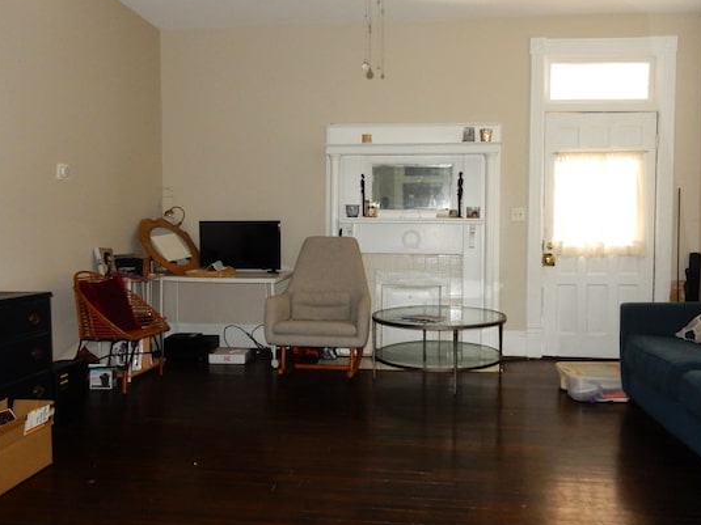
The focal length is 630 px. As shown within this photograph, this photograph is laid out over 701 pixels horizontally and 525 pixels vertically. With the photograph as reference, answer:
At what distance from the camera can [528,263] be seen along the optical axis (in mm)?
5198

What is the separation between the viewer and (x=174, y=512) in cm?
246

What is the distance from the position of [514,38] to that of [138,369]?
12.9 ft

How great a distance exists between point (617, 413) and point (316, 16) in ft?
12.5

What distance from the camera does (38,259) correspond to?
404 cm

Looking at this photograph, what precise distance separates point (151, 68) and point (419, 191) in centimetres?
254

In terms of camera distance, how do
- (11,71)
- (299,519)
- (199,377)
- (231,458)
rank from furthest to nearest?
(199,377) → (11,71) → (231,458) → (299,519)

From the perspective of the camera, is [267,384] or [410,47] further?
[410,47]

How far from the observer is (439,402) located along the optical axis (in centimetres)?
395

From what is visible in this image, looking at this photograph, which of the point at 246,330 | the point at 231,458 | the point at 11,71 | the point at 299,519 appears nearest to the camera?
the point at 299,519

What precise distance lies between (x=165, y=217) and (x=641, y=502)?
173 inches

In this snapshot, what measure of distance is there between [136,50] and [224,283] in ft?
6.76

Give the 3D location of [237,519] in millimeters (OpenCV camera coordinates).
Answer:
(-424, 968, 2404)

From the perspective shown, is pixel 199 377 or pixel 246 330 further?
pixel 246 330

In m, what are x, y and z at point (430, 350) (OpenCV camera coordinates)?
(0.58, 0.64, 4.60)

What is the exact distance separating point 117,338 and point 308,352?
4.84ft

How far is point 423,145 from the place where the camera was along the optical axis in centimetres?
516

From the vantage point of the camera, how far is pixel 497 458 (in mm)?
3000

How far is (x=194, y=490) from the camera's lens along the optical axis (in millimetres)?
2658

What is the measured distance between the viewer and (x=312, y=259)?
4.98 m

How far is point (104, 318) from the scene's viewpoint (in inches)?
162

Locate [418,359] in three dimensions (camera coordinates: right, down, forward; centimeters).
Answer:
(46, 65, 423)

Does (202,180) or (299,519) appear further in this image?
(202,180)
